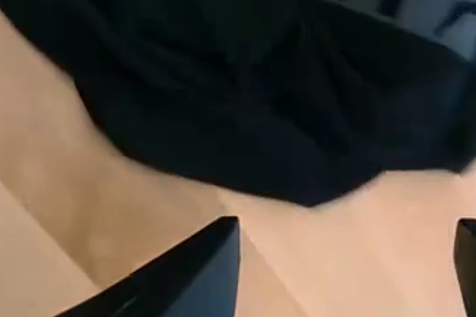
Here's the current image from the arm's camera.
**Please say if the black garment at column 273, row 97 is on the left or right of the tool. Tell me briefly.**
I'm going with left.

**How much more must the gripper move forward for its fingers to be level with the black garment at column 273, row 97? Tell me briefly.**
6.2cm or so.

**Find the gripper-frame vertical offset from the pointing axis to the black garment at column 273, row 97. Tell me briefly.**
It's 2.0cm up in the gripper's frame.

